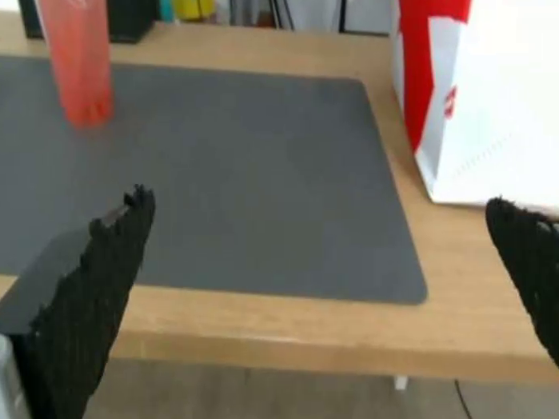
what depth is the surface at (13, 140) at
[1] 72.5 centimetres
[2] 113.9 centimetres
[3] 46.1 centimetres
[3]

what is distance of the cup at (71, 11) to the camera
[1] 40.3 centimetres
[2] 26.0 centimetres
[1]

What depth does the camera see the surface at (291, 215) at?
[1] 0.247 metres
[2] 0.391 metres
[2]

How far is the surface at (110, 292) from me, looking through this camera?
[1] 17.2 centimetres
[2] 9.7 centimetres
[2]

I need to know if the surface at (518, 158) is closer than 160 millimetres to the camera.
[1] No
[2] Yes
[1]

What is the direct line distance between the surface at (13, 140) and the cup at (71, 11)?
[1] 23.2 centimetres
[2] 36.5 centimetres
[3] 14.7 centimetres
[3]

